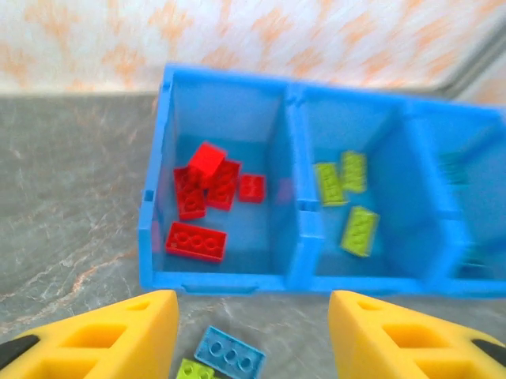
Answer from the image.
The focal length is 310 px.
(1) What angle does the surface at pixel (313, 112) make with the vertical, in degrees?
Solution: roughly 3°
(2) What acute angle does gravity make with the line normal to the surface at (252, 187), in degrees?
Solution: roughly 5°
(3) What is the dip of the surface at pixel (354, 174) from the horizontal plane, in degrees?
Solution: roughly 2°
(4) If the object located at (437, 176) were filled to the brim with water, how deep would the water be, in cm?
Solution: roughly 10.9 cm
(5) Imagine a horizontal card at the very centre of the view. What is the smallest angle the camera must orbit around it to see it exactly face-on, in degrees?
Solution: roughly 31°
